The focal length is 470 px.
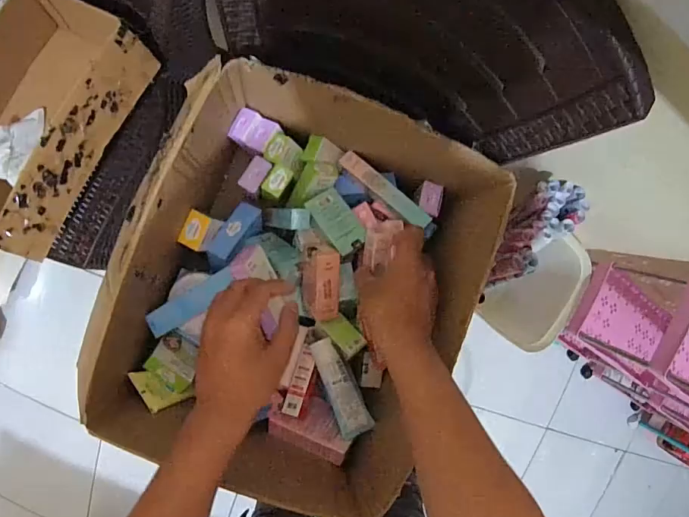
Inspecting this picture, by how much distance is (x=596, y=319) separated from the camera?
908 millimetres

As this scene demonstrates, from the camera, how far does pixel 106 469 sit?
1.105m

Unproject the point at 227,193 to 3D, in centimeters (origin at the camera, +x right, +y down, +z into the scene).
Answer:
(-17.1, -9.7, 67.4)

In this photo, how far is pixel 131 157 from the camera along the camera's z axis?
0.632m

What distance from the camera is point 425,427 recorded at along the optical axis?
1.212ft

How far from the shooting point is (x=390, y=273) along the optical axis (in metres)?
0.498

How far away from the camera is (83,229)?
625mm

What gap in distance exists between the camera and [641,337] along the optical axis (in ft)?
3.083

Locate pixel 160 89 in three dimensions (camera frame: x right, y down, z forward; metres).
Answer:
(-0.274, -0.262, 0.639)

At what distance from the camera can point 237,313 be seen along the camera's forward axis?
39.8cm

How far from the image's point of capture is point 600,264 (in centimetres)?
90.7

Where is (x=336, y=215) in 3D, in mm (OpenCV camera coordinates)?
(-10, -52, 569)
